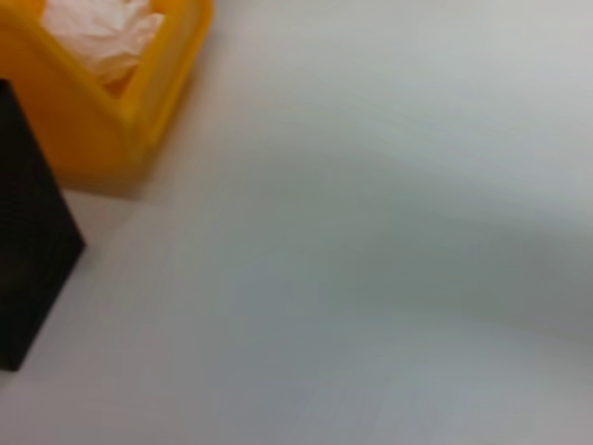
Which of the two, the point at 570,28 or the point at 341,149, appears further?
the point at 570,28

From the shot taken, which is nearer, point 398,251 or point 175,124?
point 398,251

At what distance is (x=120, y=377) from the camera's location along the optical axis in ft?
1.002

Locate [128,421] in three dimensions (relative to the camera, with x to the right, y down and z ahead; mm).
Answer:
(-71, 84, 294)

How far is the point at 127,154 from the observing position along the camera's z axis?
0.335 m

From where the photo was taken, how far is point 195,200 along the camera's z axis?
1.192 ft

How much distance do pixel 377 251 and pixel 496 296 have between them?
6.0 centimetres

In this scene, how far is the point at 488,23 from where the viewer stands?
1.456 feet

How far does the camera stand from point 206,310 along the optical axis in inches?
12.77

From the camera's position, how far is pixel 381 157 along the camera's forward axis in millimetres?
378

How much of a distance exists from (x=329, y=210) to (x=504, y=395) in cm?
12.5

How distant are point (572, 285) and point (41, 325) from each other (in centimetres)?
24.8

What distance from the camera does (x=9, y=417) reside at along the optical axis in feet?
0.971

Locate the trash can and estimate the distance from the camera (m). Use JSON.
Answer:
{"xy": [138, 102], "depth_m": 0.327}

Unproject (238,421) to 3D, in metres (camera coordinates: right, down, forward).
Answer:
(-0.024, 0.085, 0.293)

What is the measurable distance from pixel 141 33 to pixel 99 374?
0.605 feet

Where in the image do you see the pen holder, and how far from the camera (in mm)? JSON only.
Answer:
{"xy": [3, 260], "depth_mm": 278}

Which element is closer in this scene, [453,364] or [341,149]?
[453,364]

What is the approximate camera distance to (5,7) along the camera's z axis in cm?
27.5
